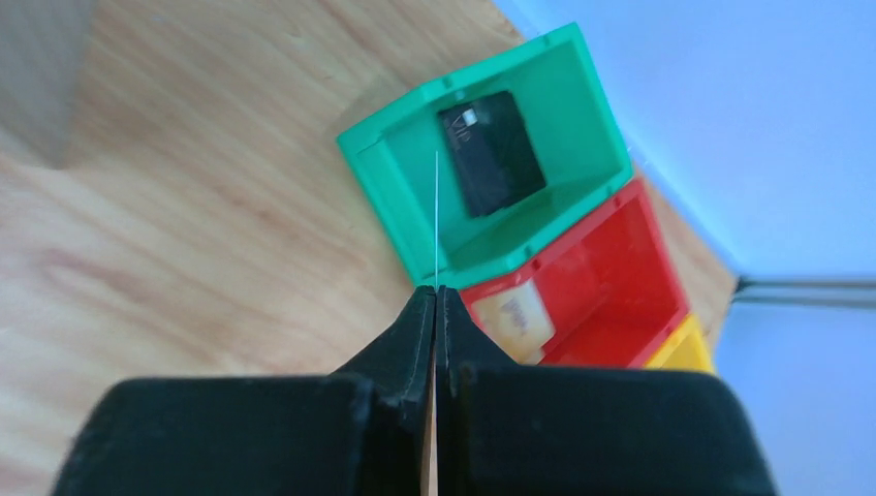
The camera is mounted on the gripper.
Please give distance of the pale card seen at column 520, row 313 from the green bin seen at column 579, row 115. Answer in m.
approx 0.161 meters
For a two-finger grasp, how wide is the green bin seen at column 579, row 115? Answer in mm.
Just about 121 millimeters.
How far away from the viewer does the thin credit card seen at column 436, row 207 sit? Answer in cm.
It's about 33.3 centimeters away.
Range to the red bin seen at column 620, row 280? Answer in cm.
It's roughly 38.4 centimeters from the lens.
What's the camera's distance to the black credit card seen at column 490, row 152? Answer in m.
I'd estimate 0.357 meters.
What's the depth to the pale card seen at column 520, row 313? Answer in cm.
Somewhere near 36.1 centimeters.
